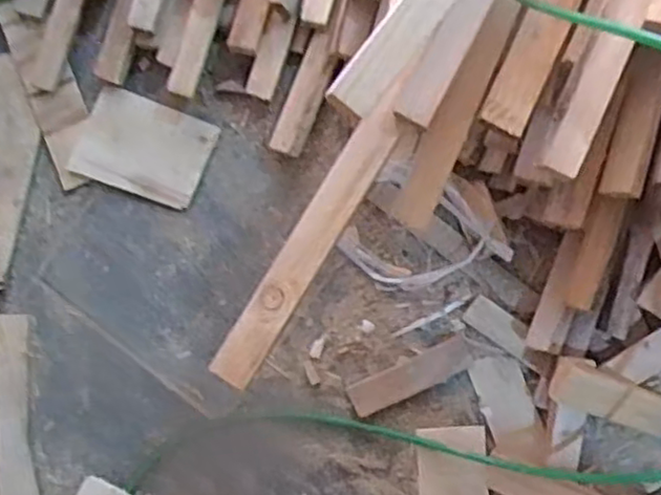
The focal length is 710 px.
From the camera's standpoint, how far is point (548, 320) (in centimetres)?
75.0

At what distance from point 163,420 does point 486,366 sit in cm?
38.9

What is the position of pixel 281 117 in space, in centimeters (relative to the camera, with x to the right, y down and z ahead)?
(-5.7, -15.2, 82.8)

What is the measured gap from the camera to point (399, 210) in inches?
26.38

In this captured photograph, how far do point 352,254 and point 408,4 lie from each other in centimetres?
32.1

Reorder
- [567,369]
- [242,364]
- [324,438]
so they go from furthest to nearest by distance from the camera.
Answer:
[324,438] → [567,369] → [242,364]

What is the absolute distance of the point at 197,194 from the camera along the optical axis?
853 mm

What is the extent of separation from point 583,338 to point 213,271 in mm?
429

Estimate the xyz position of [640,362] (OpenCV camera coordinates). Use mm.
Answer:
(328, 122, 748)

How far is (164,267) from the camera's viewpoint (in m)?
0.855

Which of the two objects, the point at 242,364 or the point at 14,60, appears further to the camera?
the point at 14,60

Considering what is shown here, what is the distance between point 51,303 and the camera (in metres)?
0.860

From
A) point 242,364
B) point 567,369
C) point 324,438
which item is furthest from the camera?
point 324,438

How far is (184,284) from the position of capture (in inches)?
33.61

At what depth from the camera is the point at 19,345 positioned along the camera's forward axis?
0.857m

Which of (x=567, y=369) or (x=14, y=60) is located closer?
(x=567, y=369)

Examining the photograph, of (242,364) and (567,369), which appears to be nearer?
(242,364)

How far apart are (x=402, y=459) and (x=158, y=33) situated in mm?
569

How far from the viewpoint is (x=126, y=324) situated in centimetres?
85.1

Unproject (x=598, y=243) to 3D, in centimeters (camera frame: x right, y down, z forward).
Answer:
(27.2, -0.4, 71.8)

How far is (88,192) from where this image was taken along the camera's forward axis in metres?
0.872

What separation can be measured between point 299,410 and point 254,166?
0.962ft

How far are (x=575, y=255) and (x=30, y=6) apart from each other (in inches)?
27.51
